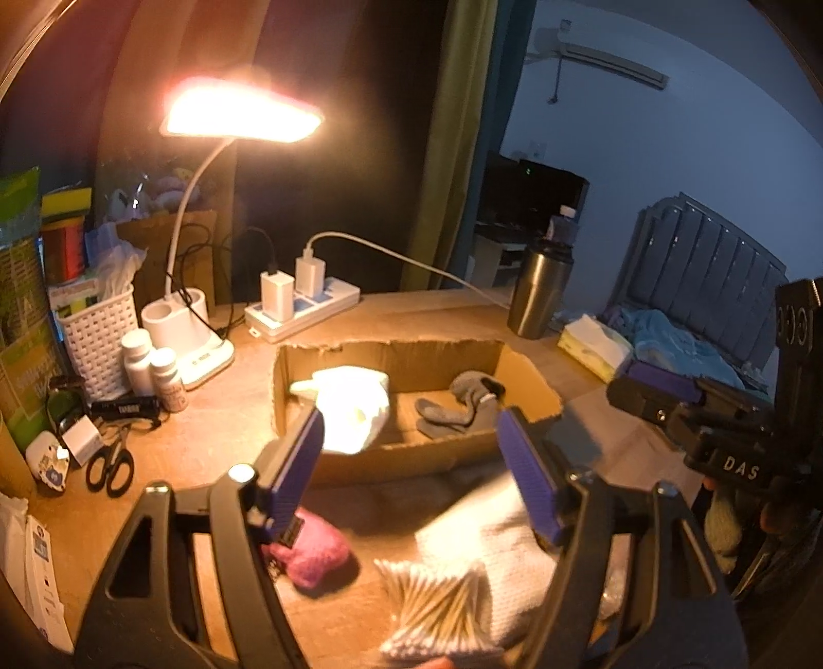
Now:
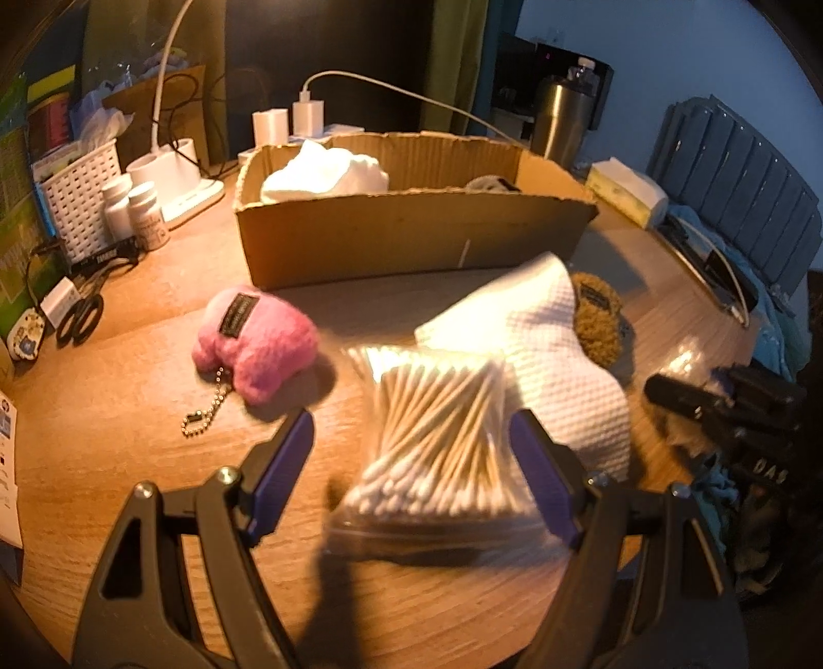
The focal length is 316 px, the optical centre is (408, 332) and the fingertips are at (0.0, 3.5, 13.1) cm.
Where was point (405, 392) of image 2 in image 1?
[415, 591]
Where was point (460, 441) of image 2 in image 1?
[449, 616]
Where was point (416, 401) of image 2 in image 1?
[422, 596]
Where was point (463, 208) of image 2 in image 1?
[453, 445]
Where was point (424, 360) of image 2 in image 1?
[427, 571]
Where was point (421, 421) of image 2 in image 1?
[426, 608]
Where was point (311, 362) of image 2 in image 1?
[345, 562]
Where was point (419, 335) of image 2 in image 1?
[419, 538]
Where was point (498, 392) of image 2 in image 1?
[473, 587]
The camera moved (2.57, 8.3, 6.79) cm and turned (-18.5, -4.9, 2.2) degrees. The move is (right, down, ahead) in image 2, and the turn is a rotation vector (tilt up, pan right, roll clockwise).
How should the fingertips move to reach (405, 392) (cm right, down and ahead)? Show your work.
Match in image 1: (415, 591)
Lens distortion: too large to triangulate
Depth ≈ 12.3 cm
Right of the camera = (x - centre x) × depth / focal length = (405 - 408) × 12.3 / 316 = -0.1 cm
Down from the camera = (y - centre y) × depth / focal length = (392 - 332) × 12.3 / 316 = 2.3 cm
From the fingertips = (right, down, depth) - fingertips = (-0.1, 2.3, 12.3) - (0.0, 3.5, 13.1) = (-0.1, -1.2, -0.8) cm
Between the fingers? maybe
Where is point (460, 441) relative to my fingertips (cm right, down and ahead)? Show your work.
Match in image 1: (449, 616)
Lens distortion: too large to triangulate
Depth ≈ 11.3 cm
Right of the camera ≈ 2.0 cm
Down from the camera ≈ 4.1 cm
From the fingertips = (right, down, depth) - fingertips = (2.0, 4.1, 11.3) - (0.0, 3.5, 13.1) = (2.0, 0.6, -1.8) cm
Between the fingers? yes
